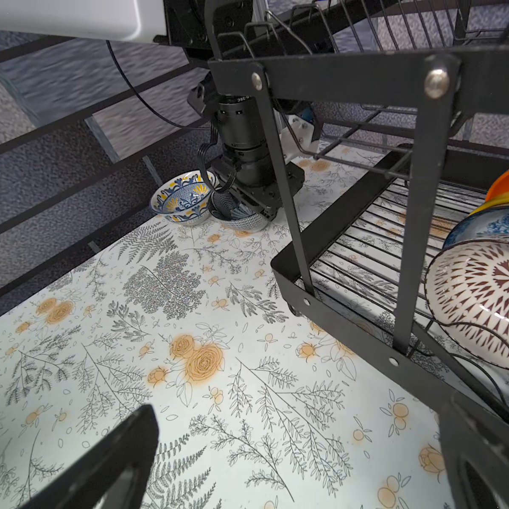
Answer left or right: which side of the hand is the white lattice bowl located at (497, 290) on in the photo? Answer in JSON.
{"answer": "right"}

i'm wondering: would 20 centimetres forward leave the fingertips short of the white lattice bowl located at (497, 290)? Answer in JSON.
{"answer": false}

